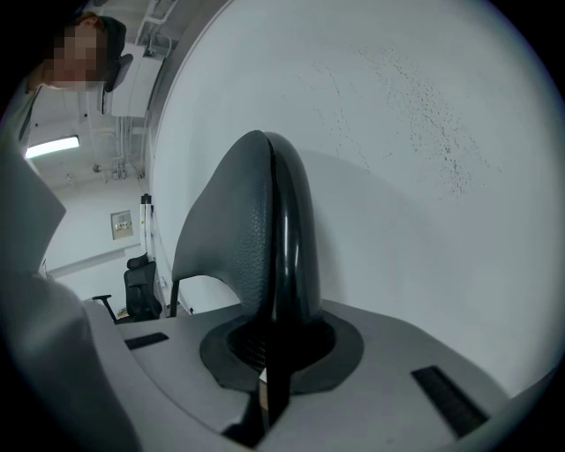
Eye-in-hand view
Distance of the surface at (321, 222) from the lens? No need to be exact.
6 in
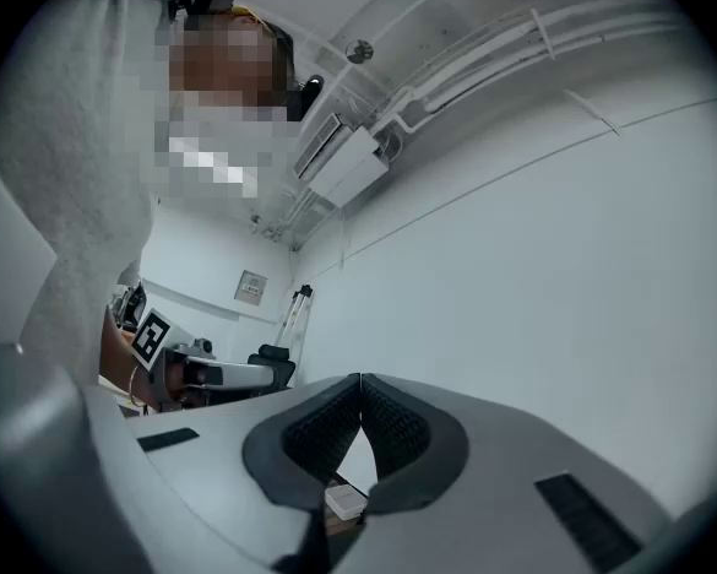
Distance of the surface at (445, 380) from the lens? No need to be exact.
33 in
